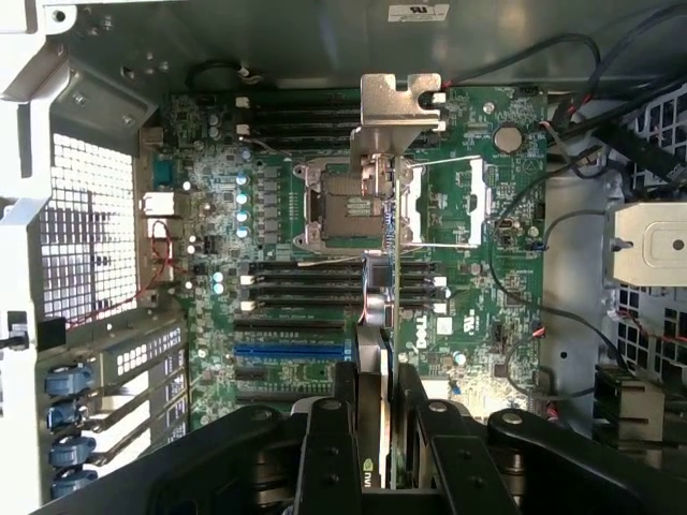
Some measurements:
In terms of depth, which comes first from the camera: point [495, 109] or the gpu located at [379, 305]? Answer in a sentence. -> The gpu located at [379, 305] is closer to the camera.
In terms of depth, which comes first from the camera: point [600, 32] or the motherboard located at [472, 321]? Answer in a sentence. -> Point [600, 32] is closer to the camera.
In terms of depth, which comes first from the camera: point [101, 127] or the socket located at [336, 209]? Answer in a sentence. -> Point [101, 127] is closer to the camera.
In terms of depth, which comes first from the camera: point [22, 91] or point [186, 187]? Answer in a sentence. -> Point [22, 91] is closer to the camera.
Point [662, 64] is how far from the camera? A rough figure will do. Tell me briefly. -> About 27 centimeters from the camera.
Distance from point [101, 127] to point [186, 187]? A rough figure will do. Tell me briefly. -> About 8 centimeters apart.
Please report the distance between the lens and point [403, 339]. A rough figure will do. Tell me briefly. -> Looks like 34 centimeters.
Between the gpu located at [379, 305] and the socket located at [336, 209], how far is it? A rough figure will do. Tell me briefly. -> roughly 19 centimeters
